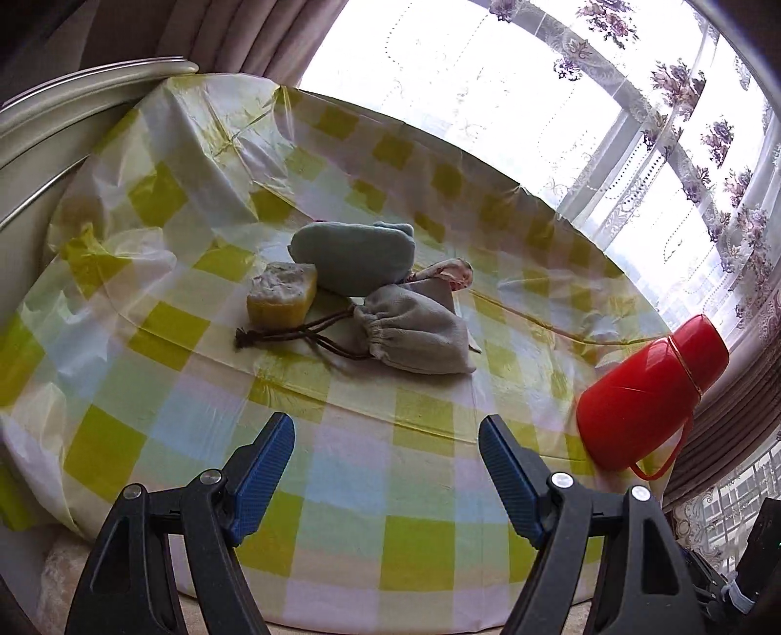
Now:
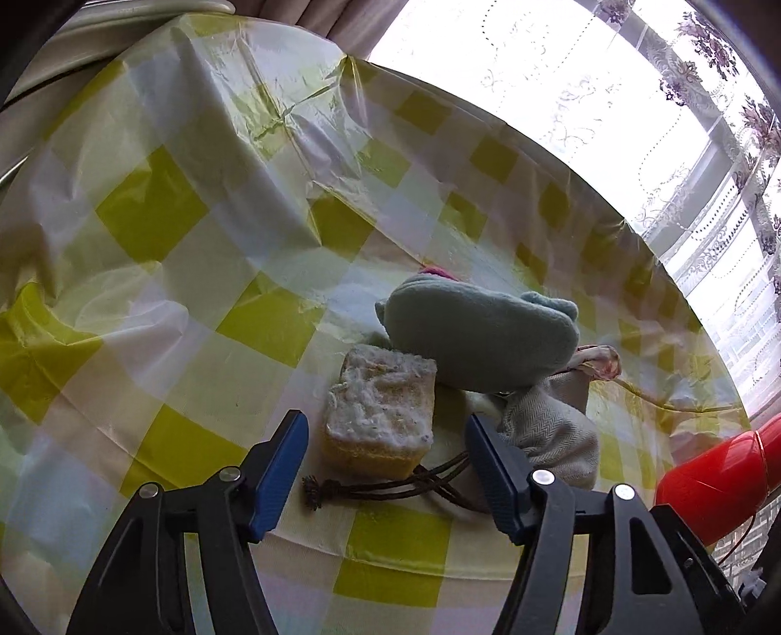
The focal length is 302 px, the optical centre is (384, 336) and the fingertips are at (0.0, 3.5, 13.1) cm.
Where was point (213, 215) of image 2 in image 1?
[191, 202]
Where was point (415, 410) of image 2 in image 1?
[299, 285]
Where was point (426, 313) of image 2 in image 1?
[312, 241]
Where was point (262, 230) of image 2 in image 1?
[220, 211]
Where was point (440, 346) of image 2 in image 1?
[323, 260]
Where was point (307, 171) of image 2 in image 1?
[249, 174]
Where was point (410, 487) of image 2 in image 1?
[297, 334]
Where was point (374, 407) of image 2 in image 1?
[275, 284]
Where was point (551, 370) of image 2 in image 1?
[400, 270]
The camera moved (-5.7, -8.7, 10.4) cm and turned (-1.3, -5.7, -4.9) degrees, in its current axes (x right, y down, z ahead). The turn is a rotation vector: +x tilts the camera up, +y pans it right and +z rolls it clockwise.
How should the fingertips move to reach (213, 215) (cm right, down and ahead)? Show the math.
Match in image 1: (191, 202)
Lens distortion: too large to triangulate
Estimated depth ≈ 15.6 cm
Right of the camera ≈ -10.8 cm
Down from the camera ≈ -7.7 cm
From the fingertips = (right, down, depth) - fingertips = (-10.8, -7.7, 15.6) - (0.0, 3.5, 13.1) = (-10.8, -11.2, 2.5) cm
Between the fingers? no
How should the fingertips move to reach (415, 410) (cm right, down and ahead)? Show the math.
Match in image 1: (299, 285)
Lens distortion: small
Corrected for the turn = (299, 285) rotated by (1.3, 5.7, 4.9) degrees = (335, 273)
Shift in y = 273 - 410 = -137 px
Pixels from centre = 273 - 336 = -63 px
Depth = (focal length · move down - pixels from centre · move ahead) / shift = (302 · (-8.7) - (-63) · 10.4) / (-137) = (-2627.4 - (-655.2)) / (-137) = -1972.2 / (-137) = 14.4 cm
Right of the camera = (x - centre x) · depth / focal length = (415 - 384) · 14.4 / 302 = 1.5 cm
Down from the camera = (y - centre y) · depth / focal length = (410 - 336) · 14.4 / 302 = 3.5 cm
From the fingertips = (right, down, depth) - fingertips = (1.5, 3.5, 14.4) - (0.0, 3.5, 13.1) = (1.5, 0.0, 1.3) cm
Between the fingers? maybe
